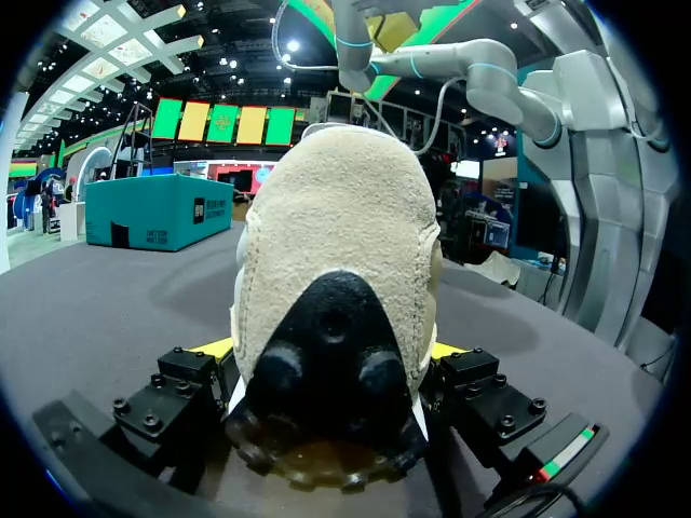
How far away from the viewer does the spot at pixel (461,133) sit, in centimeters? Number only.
241.1
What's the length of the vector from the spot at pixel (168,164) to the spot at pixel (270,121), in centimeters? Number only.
288.0
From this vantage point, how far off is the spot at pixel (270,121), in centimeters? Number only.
443.1
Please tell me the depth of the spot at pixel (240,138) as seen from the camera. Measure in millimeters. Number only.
4430
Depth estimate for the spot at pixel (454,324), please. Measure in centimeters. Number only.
20.3
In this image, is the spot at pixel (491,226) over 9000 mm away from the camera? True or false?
false
